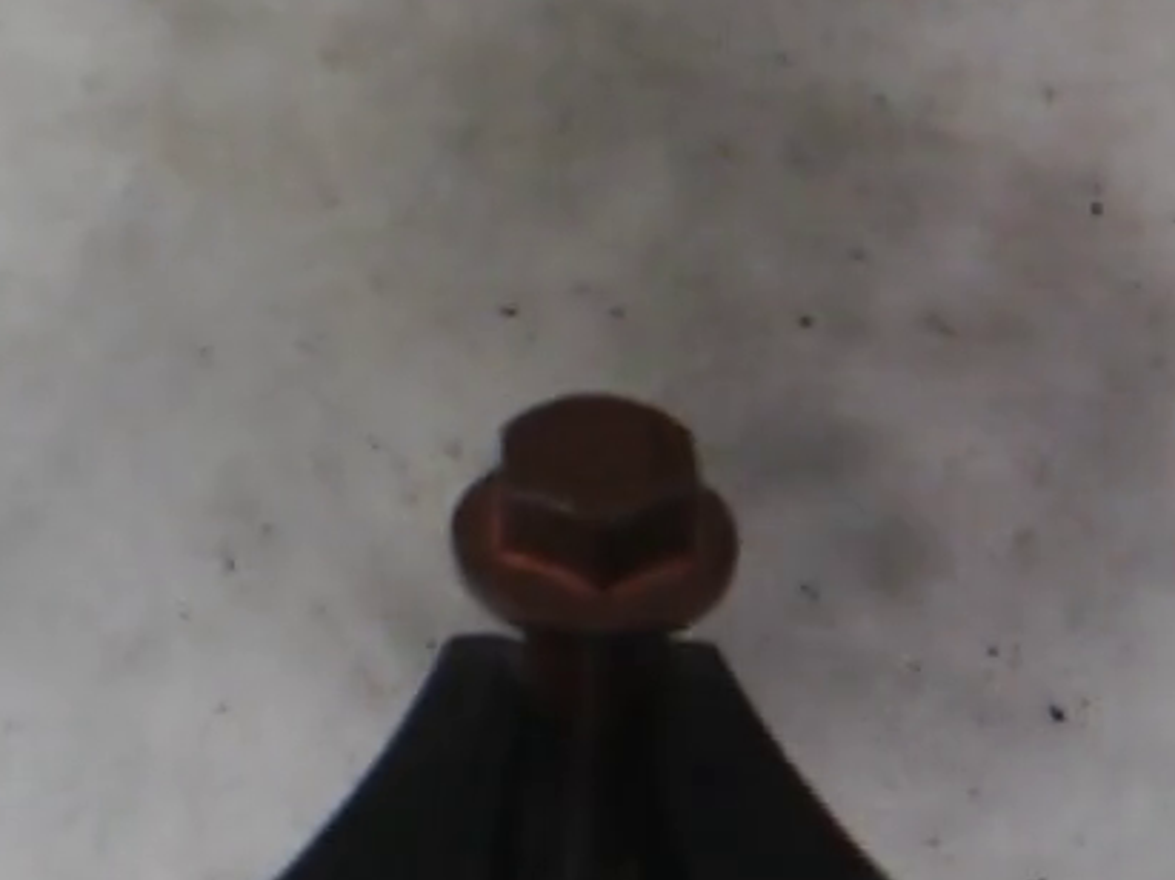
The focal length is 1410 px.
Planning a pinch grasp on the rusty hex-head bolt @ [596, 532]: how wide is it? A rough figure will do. ~0.02 m
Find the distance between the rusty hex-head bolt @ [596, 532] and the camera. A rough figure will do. ~0.09 m
